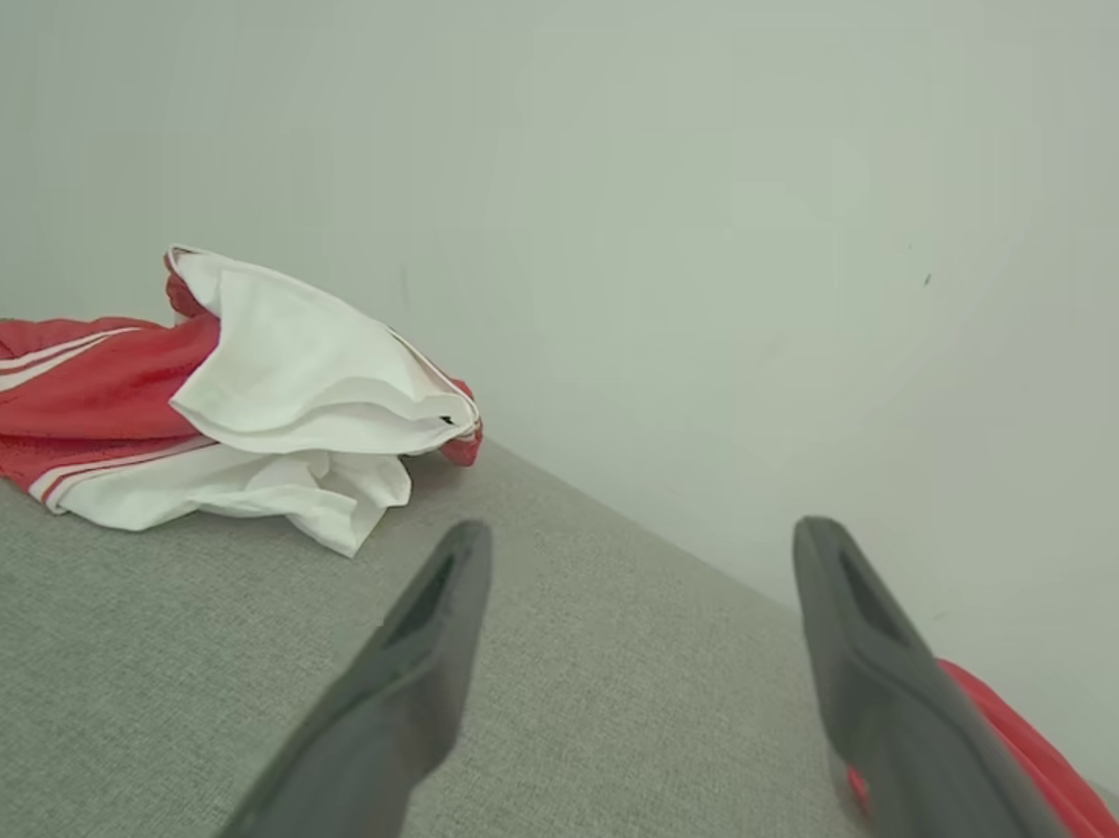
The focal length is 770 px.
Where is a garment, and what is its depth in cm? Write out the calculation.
Location: (240, 413)
Edge pixels: (203, 510), (231, 260)
Size in the image = √((231 − 203)² + (510 − 260)²) = 252 px
Physical size ≈ 11.1 cm
Distance from the camera = focal length × physical size ÷ size in the image = 770 × 11.1 ÷ 252 = 33.9 cm
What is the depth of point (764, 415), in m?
0.680
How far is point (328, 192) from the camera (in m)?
0.691
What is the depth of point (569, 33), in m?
0.617
